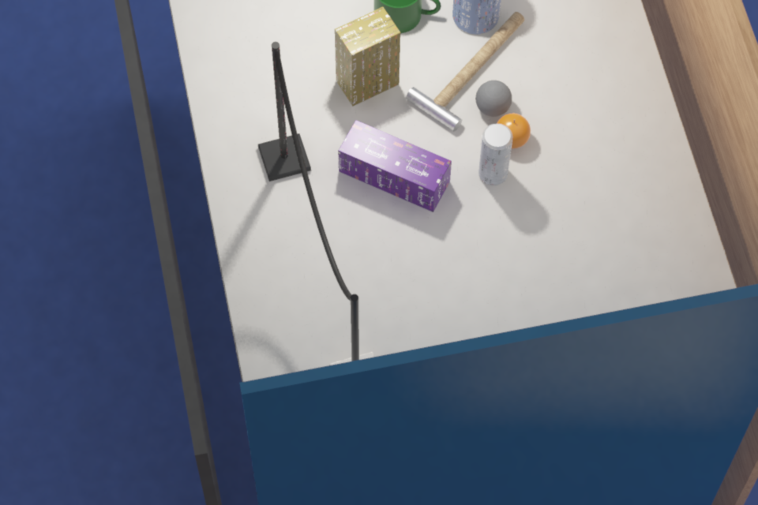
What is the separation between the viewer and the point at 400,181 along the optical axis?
3311 mm

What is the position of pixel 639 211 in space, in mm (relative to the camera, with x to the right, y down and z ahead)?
(464, -72, 3357)

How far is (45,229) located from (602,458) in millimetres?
1551

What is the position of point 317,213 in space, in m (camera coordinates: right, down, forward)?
(-0.102, -0.065, 3.138)

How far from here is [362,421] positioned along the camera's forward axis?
118.34 inches

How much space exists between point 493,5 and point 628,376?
2.575 ft

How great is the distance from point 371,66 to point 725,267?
0.721m

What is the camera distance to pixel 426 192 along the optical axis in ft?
10.830

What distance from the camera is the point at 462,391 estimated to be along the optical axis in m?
2.983

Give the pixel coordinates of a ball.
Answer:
(493, 98)

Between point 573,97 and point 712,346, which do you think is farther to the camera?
point 573,97

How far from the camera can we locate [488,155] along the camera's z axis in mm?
3289

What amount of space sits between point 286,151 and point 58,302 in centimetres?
107.7

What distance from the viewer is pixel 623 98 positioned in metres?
3.466

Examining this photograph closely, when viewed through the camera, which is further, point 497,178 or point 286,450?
point 497,178

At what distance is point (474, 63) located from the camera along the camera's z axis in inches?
136.58

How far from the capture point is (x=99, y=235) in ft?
14.178
